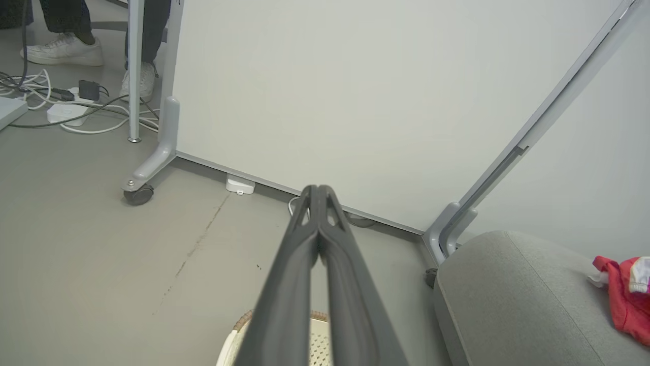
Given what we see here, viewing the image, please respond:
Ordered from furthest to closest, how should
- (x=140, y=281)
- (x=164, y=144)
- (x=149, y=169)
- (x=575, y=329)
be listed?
(x=164, y=144) > (x=149, y=169) > (x=140, y=281) > (x=575, y=329)

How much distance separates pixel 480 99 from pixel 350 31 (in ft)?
1.317

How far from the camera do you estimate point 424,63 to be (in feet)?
2.075

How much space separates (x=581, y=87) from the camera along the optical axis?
0.648 meters

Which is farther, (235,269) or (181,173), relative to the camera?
(181,173)

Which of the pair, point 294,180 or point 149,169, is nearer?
point 149,169

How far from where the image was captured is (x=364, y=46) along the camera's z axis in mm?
613

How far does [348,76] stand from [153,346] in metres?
0.717

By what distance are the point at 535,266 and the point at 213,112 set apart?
0.871 metres

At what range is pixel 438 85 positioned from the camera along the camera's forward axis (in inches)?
25.93

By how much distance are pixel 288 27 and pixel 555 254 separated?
0.812 metres

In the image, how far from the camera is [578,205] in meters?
0.860

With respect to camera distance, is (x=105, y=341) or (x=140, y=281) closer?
(x=105, y=341)

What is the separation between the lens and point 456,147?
2.475ft

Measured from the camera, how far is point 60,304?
420mm

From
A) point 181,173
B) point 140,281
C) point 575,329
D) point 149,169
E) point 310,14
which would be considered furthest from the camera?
point 181,173

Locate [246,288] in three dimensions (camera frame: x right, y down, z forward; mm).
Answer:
(-187, 271, 587)

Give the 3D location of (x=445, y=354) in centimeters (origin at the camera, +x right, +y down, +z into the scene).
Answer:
(32.1, 47.9, 64.6)

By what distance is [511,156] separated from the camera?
0.771 m

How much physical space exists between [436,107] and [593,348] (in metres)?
0.582

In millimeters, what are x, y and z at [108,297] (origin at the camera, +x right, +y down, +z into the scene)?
(-424, 239, 464)

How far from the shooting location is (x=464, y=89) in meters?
0.665

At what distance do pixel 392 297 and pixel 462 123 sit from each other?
0.555 meters
